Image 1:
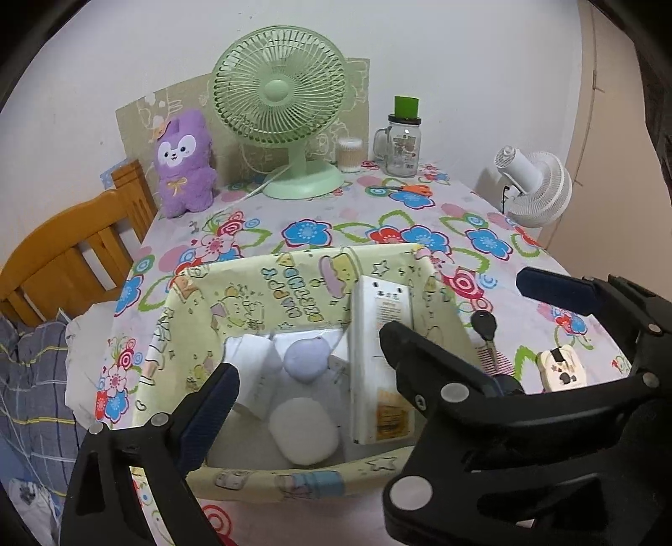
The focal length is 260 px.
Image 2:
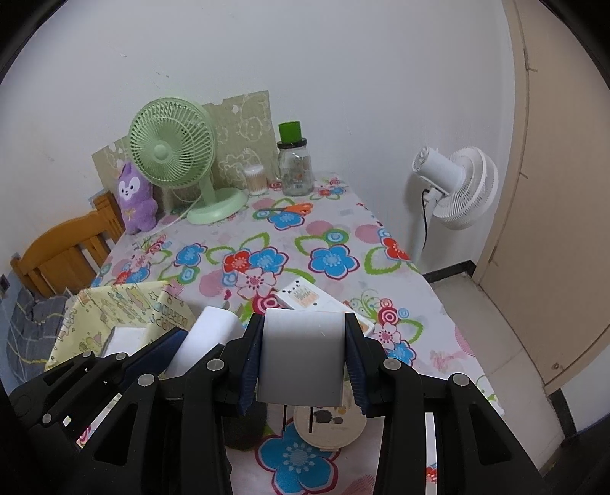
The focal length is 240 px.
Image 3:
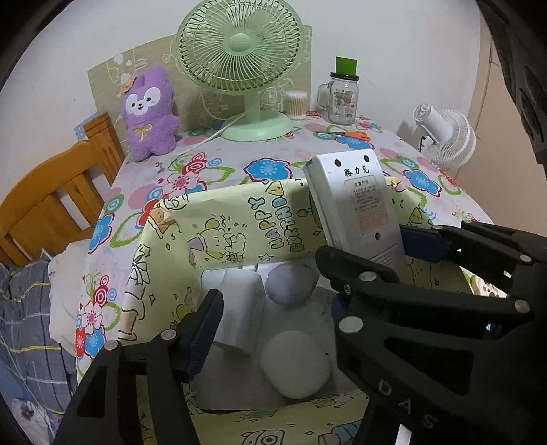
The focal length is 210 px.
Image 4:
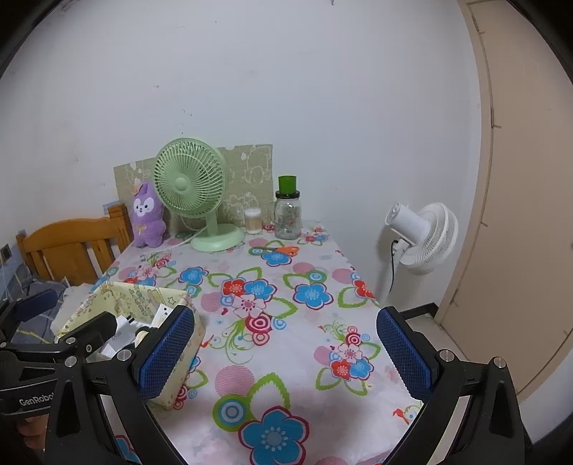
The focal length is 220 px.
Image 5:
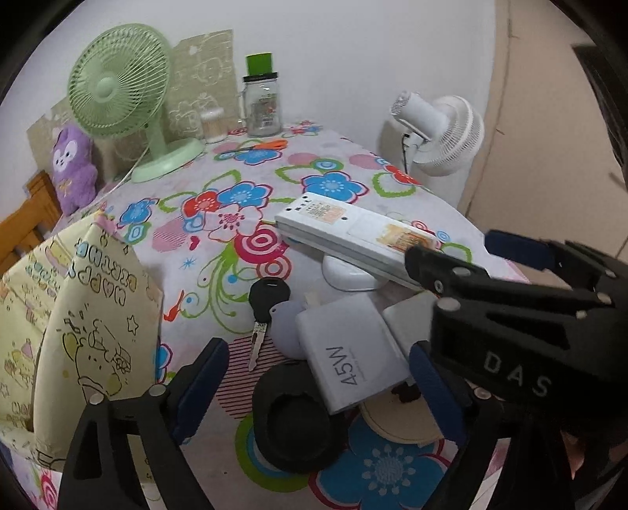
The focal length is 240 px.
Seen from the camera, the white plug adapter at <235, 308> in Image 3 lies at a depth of 13.4 centimetres.
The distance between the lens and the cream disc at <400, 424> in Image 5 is 11.3 centimetres.
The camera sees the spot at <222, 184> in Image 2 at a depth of 66.1 centimetres.
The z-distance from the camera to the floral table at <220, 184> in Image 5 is 30.4 centimetres.
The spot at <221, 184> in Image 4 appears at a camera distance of 50.7 centimetres.
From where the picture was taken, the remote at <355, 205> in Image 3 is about 10.3 centimetres away.
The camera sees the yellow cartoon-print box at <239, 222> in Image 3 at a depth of 15.5 centimetres.
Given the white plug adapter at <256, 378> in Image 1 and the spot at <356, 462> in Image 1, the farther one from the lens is the white plug adapter at <256, 378> in Image 1.
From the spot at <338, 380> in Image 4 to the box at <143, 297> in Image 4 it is 33.2 centimetres.
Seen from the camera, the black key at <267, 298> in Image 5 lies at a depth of 17.7 centimetres.
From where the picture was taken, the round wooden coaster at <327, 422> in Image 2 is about 19.1 centimetres away.
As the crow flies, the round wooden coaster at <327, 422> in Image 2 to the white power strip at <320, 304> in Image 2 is 13.2 centimetres.
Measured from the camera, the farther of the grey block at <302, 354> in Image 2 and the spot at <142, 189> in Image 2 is the spot at <142, 189> in Image 2.
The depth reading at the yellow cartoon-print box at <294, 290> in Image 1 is 20.4 centimetres.
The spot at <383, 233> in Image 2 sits 42.4 centimetres from the camera.
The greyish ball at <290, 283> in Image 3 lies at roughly 17.3 centimetres from the camera.
